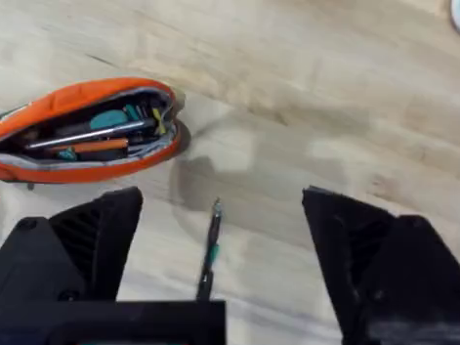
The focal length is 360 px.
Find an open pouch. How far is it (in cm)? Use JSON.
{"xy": [75, 131], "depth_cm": 39.3}
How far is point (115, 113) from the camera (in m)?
0.396
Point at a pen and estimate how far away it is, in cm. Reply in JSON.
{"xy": [210, 248], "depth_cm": 43.8}
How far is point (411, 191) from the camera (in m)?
0.442
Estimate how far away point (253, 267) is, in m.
0.447
